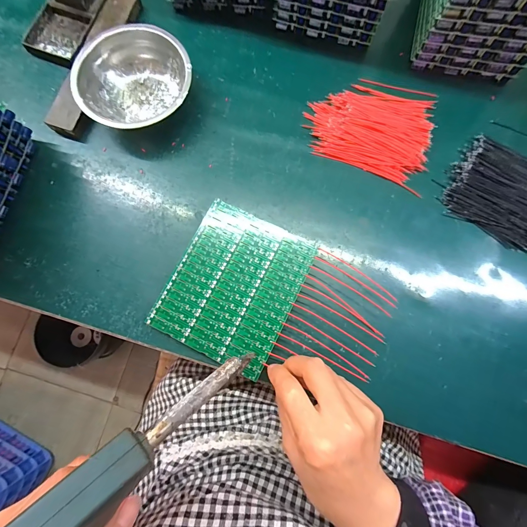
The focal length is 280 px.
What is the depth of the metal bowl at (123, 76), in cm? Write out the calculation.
Endpoints: (69, 76), (192, 76)
Physical size ≈ 14.3 cm
Apparent size = 192 − 69 = 123 px
Depth = focal length × physical size ÷ apparent size = 280 × 14.3 ÷ 123 = 32.6 cm
